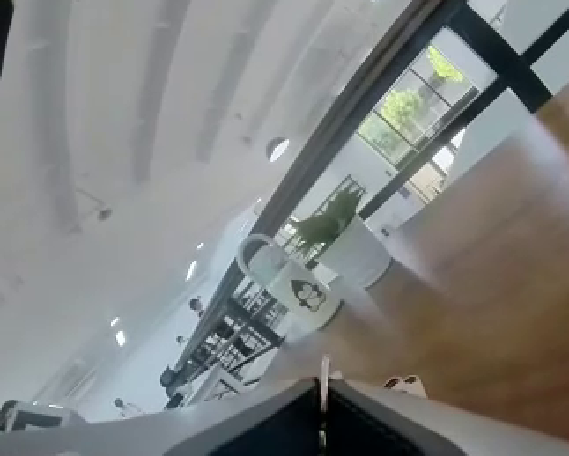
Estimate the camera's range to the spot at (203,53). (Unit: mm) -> 3488
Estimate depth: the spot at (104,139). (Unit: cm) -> 327.0
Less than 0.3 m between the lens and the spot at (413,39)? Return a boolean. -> False
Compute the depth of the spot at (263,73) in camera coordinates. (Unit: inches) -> 183.9
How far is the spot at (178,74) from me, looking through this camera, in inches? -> 136.5
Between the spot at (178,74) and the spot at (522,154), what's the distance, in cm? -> 421.2
